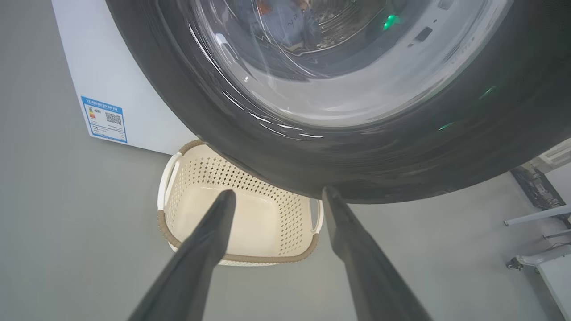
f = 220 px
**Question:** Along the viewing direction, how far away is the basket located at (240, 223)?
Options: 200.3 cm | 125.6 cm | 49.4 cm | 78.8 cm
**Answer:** 49.4 cm

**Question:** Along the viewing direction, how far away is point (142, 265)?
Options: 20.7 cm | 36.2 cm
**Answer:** 36.2 cm

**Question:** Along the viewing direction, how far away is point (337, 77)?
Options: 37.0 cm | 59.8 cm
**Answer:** 37.0 cm

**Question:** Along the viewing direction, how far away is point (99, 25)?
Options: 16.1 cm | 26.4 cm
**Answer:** 26.4 cm

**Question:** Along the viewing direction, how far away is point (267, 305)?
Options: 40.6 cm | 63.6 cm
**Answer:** 40.6 cm

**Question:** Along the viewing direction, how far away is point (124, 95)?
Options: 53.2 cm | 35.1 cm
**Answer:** 35.1 cm

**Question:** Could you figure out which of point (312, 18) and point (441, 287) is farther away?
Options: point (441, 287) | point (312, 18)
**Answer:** point (441, 287)

